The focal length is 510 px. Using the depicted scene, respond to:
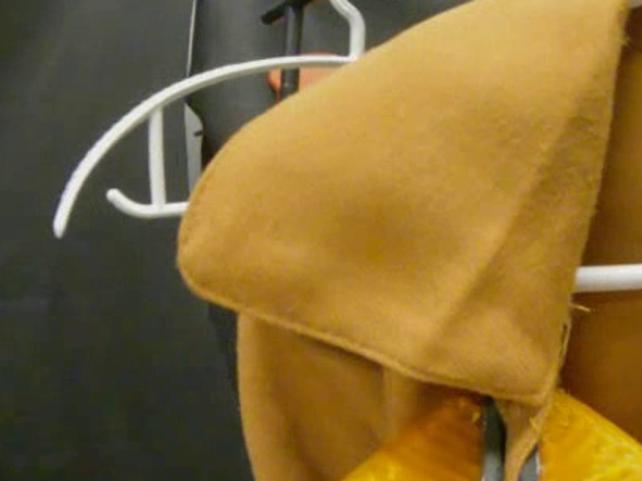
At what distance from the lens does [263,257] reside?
0.095 m

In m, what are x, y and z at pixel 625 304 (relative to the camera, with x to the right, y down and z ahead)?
(0.080, 0.023, 0.118)

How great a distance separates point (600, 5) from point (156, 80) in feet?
2.836

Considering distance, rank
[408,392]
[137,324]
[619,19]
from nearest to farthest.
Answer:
1. [619,19]
2. [408,392]
3. [137,324]

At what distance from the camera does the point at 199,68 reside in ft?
2.872

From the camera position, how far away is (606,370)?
12.3 centimetres

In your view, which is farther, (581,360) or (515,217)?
(581,360)

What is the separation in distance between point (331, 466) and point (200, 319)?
0.828m

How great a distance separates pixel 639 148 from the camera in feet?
0.345

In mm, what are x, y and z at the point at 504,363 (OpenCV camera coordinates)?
(33, 28, 89)

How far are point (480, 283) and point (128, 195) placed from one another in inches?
32.55

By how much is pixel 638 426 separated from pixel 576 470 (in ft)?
0.190

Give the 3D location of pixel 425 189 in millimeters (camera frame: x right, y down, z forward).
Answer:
(19, -10, 88)

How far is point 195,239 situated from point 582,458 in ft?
0.305

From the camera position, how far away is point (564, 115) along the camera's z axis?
8.2 centimetres

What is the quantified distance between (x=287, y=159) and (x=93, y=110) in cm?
79.9

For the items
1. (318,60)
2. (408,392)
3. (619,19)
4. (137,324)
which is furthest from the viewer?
(137,324)

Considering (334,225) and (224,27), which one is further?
(224,27)

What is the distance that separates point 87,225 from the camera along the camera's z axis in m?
0.780

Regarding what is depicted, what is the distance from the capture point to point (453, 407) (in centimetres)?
11.5

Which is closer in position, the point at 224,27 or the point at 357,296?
the point at 357,296

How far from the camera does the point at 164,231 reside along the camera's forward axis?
0.871 meters

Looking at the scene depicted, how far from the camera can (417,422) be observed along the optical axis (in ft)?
0.370
